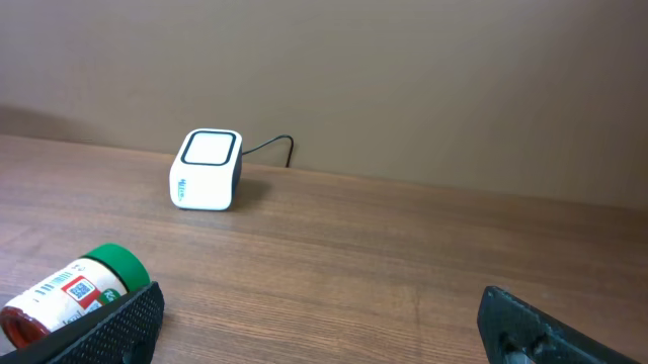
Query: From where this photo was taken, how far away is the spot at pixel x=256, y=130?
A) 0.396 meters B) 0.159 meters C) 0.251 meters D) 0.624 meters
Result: D
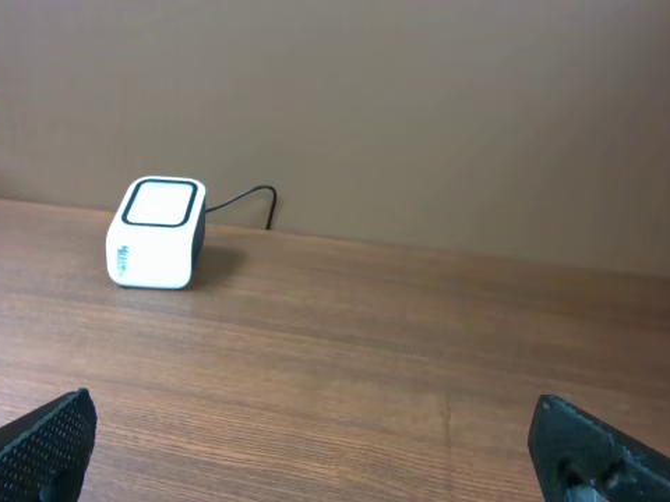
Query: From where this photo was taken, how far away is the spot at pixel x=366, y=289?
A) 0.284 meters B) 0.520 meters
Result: B
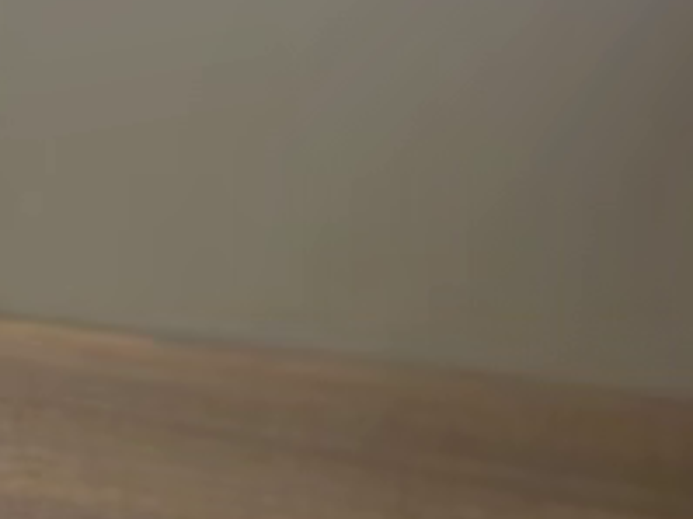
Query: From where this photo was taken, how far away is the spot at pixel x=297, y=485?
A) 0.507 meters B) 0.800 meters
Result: A
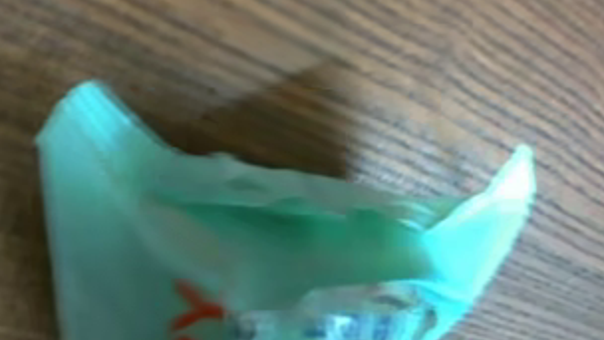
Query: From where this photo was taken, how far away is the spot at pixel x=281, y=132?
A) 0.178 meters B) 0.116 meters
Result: B
